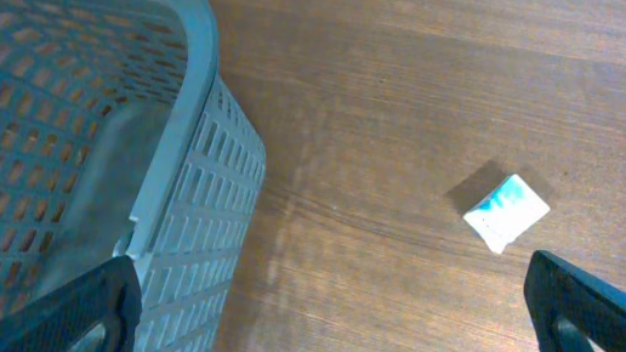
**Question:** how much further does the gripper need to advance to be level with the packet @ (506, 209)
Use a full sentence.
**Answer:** The along-axis distance from the fingertips to the packet @ (506, 209) works out to 10.8 in.

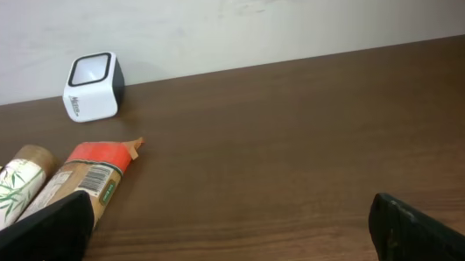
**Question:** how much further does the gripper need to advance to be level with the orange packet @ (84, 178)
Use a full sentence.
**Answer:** The along-axis distance from the fingertips to the orange packet @ (84, 178) works out to 7.5 in.

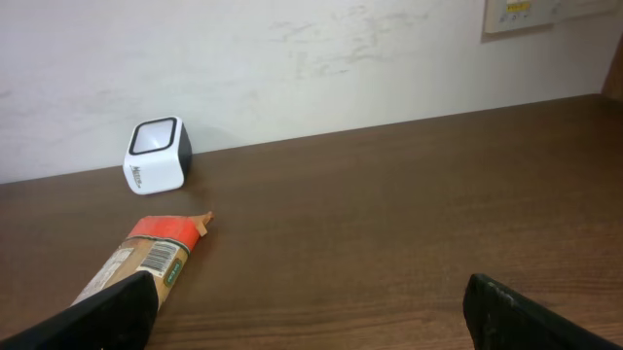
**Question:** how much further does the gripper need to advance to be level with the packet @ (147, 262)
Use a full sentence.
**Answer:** The along-axis distance from the fingertips to the packet @ (147, 262) works out to 7.2 in.

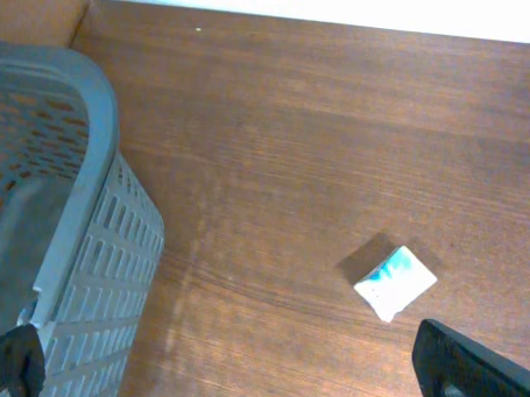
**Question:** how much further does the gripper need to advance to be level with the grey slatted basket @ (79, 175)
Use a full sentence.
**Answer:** The along-axis distance from the fingertips to the grey slatted basket @ (79, 175) works out to 5.6 in.

